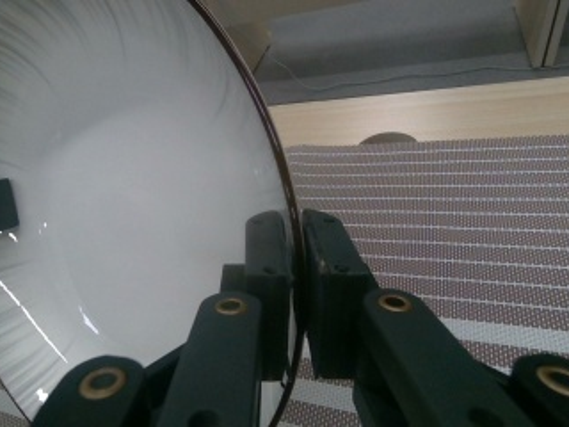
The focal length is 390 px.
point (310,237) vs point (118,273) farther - point (118,273)
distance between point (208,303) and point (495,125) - 309 millimetres
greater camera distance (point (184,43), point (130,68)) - point (130,68)
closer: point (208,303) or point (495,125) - point (208,303)
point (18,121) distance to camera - 164 millimetres
